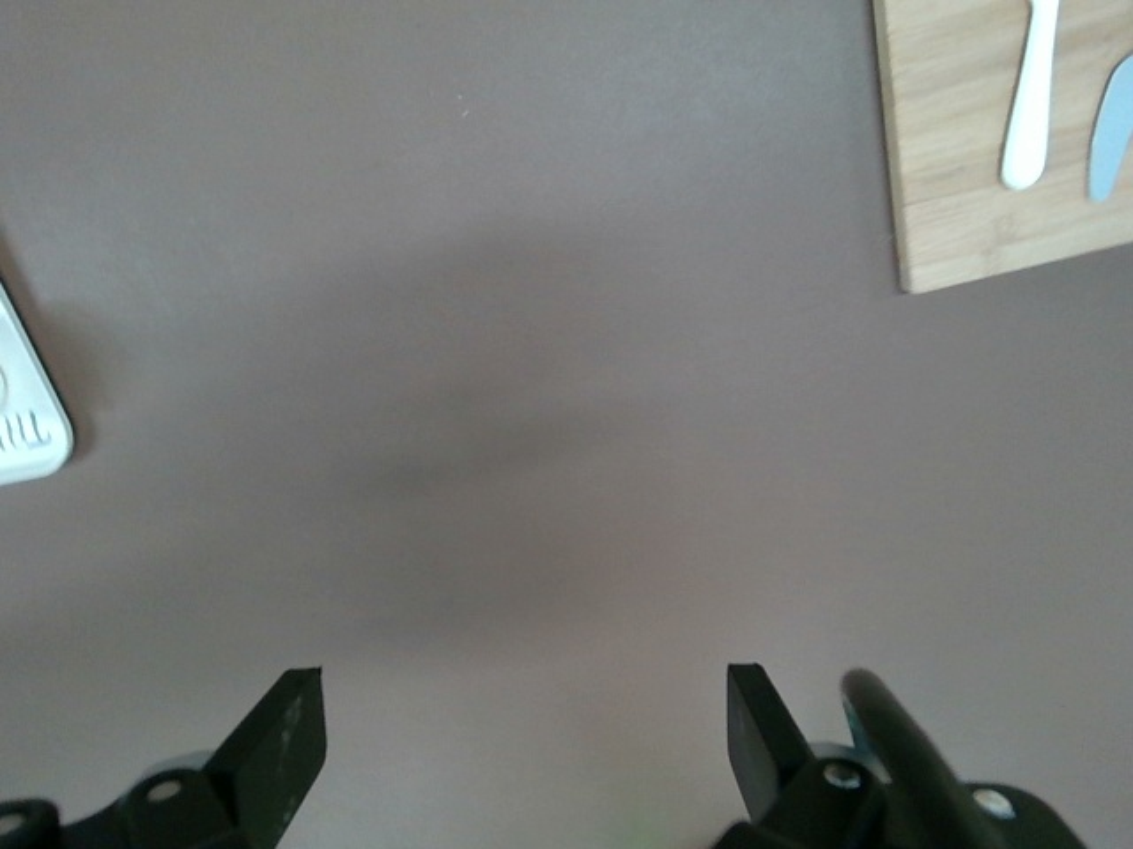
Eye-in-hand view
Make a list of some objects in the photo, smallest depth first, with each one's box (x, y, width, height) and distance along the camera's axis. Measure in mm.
1. wooden cutting board: [875, 0, 258, 292], 378 mm
2. white plastic object: [1000, 0, 59, 189], 387 mm
3. white plastic object: [0, 285, 73, 200], 475 mm

